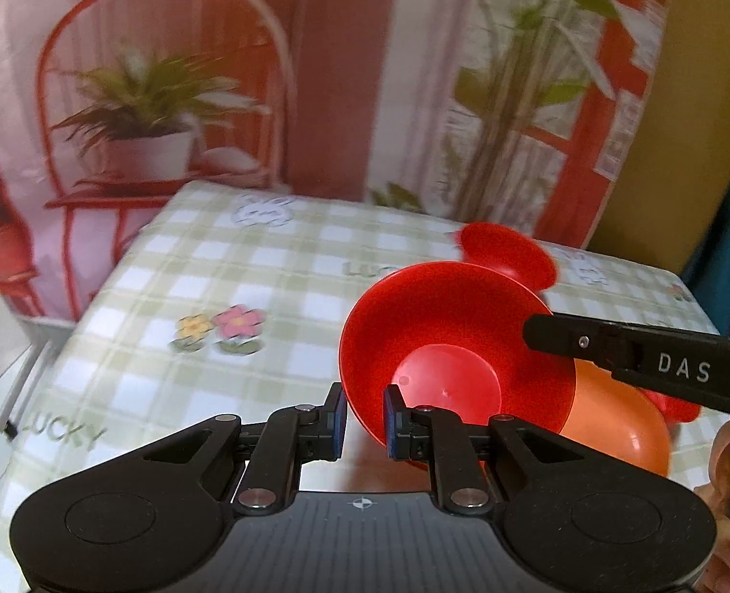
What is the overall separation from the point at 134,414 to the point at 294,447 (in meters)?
0.200

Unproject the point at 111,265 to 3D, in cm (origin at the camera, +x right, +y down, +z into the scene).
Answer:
(-42.6, -5.5, 49.9)

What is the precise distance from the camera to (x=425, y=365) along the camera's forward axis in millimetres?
200

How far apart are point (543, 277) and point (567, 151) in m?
0.226

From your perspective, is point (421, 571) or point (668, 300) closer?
point (421, 571)

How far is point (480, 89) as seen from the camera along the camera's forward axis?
15.06 inches

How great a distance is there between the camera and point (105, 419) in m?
0.199

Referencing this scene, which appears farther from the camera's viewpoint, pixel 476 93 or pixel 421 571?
pixel 476 93

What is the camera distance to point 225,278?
0.323 metres

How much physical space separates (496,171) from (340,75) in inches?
9.74

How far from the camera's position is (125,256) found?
329 millimetres

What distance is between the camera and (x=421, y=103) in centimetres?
40.5

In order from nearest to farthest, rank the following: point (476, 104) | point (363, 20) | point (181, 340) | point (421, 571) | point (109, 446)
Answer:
1. point (421, 571)
2. point (109, 446)
3. point (181, 340)
4. point (363, 20)
5. point (476, 104)

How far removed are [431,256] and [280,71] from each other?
28.8 cm

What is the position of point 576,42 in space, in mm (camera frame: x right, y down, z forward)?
(268, -323, 313)

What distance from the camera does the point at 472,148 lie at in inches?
17.47

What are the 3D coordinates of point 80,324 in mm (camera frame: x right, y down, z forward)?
(-261, 24, 256)

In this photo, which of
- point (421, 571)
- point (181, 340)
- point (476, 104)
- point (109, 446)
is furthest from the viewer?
point (476, 104)

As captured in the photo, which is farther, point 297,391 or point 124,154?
point 124,154

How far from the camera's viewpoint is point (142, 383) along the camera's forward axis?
0.228 metres

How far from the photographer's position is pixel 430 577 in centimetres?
4.0

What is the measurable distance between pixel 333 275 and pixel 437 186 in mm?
241

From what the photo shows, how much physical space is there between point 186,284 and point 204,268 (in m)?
0.027
